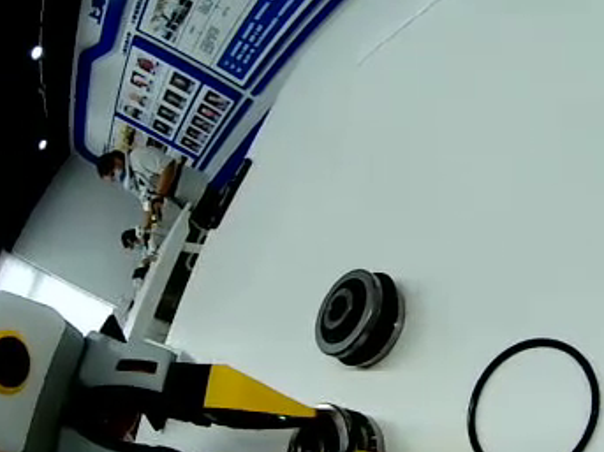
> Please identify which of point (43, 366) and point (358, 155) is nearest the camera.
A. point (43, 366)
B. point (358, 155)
A
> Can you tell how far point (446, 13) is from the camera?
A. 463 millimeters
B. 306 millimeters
B
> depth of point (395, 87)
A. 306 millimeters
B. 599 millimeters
A
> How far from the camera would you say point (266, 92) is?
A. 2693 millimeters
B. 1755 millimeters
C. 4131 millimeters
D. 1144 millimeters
A
